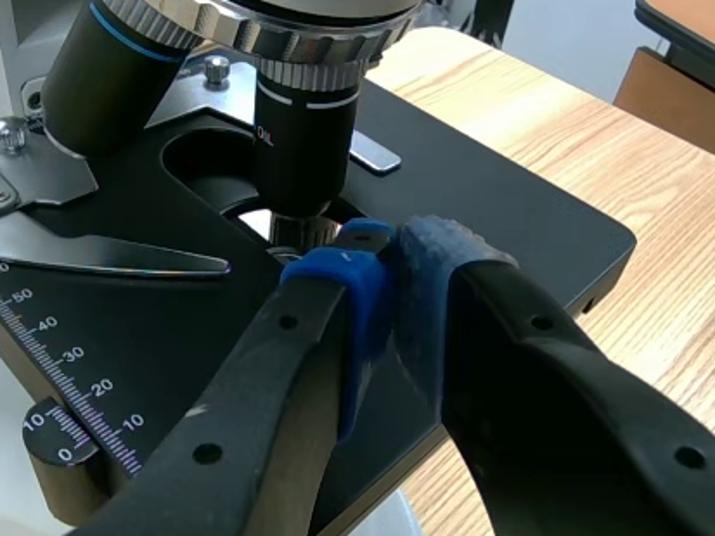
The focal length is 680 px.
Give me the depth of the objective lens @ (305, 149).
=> I'd estimate 0.148 m.
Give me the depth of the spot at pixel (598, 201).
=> I'd estimate 0.531 m.
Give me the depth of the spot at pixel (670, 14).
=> I'd estimate 0.904 m.
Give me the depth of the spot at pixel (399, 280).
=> I'd estimate 0.128 m.
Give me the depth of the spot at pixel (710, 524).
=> I'd estimate 0.061 m.
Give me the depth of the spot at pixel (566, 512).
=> I'd estimate 0.082 m.
